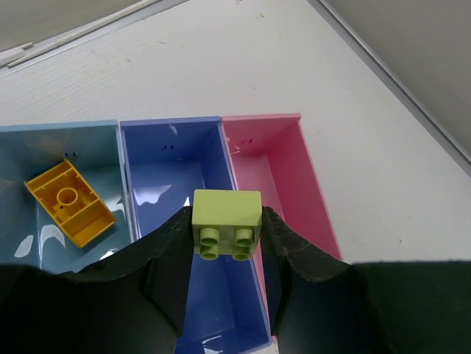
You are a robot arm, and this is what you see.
### Seen from the camera, to align the gripper with the yellow-orange lego seen at x=70, y=203, should I move the yellow-orange lego seen at x=70, y=203 left or right? Format: JSON
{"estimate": "right"}

### If this image were projected onto a see-through screen, is the light blue bin seen at x=22, y=147 on the right or left for viewers behind the screen? Format: JSON
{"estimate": "right"}

### Are both of these false from the camera's view: 'the yellow-orange lego seen at x=70, y=203 is right of the gripper' and 'the gripper is left of the yellow-orange lego seen at x=70, y=203'? Format: JSON
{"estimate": "yes"}

